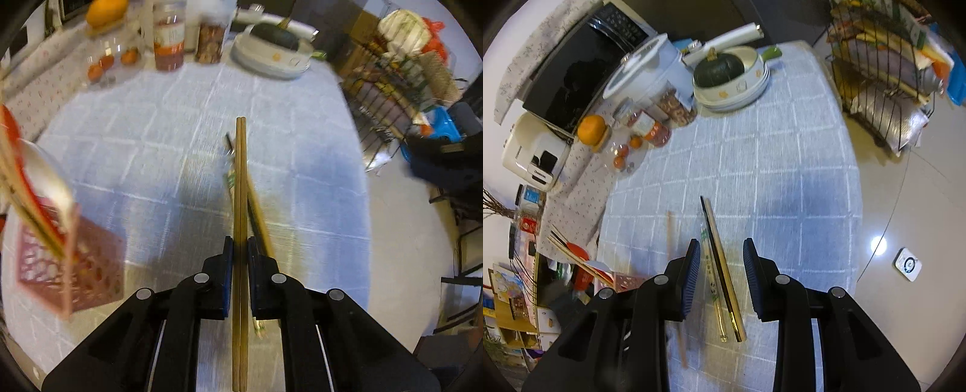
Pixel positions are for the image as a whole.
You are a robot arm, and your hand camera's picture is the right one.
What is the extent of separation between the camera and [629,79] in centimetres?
30.3

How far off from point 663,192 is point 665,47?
343 mm

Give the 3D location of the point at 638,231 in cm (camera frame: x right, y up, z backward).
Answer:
(-18.5, -7.0, -38.3)

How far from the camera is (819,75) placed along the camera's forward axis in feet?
0.910

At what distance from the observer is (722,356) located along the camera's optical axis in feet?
0.712

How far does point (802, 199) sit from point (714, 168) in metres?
0.164

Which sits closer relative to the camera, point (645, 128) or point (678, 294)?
point (678, 294)

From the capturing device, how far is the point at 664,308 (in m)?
0.063

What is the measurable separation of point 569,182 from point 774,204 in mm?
720

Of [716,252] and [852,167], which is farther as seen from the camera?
[716,252]

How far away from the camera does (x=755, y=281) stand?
0.277 feet

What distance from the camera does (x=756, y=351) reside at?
198 millimetres

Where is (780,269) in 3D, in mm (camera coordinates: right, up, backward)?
(79, -94, -228)

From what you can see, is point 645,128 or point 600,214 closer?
point 645,128

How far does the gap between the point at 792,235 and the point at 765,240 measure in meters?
0.038

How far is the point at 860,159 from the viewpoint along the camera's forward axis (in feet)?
1.400

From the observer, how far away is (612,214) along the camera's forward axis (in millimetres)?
463

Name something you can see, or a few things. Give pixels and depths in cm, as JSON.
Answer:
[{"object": "counter", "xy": [785, 169], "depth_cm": 26.8}]
